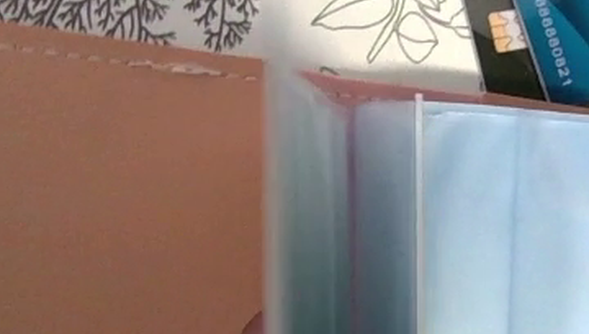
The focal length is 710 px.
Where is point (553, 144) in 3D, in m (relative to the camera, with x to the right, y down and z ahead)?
(0.049, -0.004, 0.129)

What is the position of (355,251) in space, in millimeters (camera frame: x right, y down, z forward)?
(11, 14, 119)

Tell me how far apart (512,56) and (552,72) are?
0.010m

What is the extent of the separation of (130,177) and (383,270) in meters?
0.042

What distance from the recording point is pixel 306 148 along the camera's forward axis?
120 mm

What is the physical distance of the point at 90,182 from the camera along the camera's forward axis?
0.366 feet

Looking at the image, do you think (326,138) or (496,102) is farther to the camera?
(496,102)

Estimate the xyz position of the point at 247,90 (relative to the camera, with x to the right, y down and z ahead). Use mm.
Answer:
(-7, -12, 121)

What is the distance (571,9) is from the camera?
0.153 metres

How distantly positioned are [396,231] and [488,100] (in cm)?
4.2

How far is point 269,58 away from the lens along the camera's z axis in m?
0.131

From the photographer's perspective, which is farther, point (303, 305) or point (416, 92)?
point (416, 92)

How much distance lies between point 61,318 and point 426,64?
8.1 cm

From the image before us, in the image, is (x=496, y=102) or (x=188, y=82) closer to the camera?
(x=188, y=82)

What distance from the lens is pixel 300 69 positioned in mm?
133

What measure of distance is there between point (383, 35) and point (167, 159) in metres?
0.050

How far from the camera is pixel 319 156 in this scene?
0.394ft

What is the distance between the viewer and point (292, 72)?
5.13 inches

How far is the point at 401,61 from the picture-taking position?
0.459 feet

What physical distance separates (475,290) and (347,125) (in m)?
0.036

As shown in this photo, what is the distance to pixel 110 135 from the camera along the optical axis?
0.374 feet
